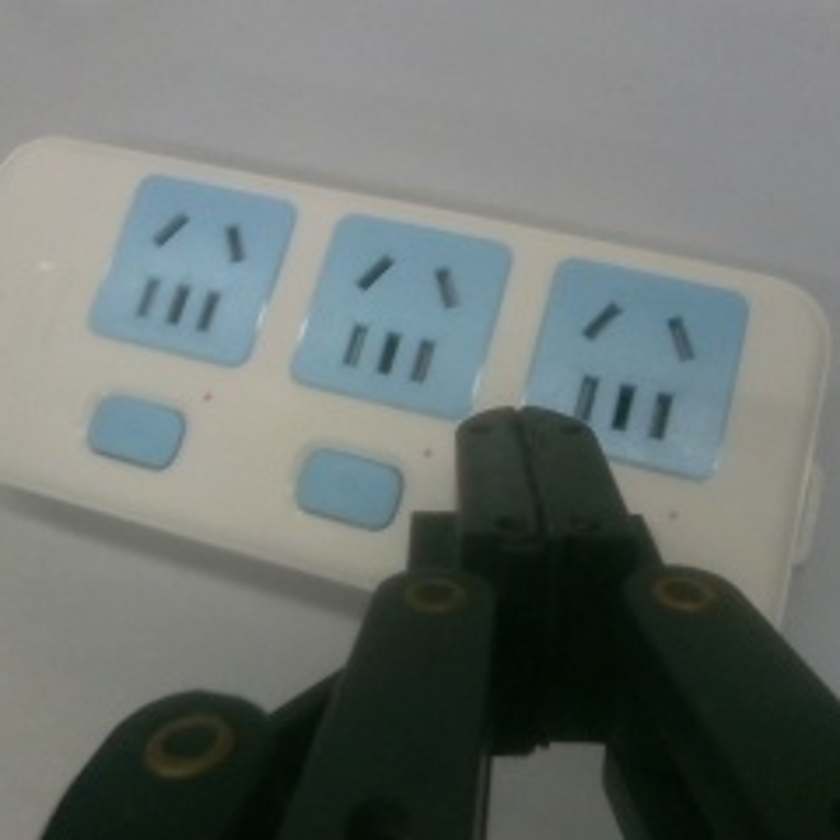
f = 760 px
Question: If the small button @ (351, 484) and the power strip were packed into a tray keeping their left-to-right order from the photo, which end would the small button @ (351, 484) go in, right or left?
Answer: right

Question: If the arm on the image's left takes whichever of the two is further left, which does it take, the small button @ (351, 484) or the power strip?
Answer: the power strip

